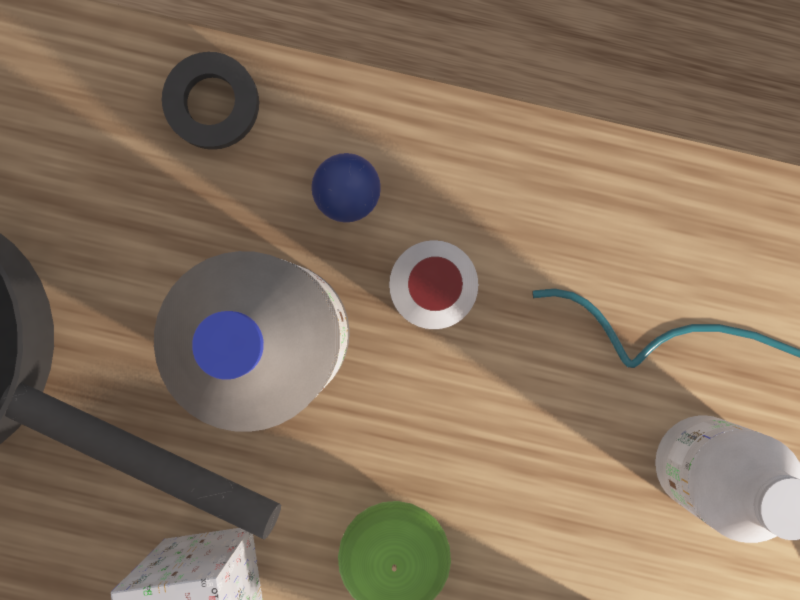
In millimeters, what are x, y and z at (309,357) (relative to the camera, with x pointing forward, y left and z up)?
(763, 43, -27)

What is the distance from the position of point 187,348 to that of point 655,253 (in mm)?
380

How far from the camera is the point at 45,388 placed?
1.015 meters

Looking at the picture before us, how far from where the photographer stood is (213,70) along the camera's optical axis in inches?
39.24

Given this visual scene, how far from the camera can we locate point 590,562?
3.329 feet

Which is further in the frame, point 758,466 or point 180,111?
point 180,111

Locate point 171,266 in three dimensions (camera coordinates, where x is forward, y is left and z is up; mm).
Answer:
(1015, 144, 21)

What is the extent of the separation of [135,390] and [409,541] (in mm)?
202

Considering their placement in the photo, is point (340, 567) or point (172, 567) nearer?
point (172, 567)

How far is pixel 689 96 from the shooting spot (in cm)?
165.9

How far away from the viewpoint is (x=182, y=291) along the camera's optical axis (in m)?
0.770

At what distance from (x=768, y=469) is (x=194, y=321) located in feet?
1.003

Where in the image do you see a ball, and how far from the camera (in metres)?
(346,187), 0.972 metres

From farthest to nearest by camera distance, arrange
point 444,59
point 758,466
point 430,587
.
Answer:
point 444,59
point 430,587
point 758,466

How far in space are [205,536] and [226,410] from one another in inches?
10.03

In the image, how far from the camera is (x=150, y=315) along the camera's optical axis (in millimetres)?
1015

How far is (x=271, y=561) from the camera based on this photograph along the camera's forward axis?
101.5cm

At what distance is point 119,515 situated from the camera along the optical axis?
1.015 metres
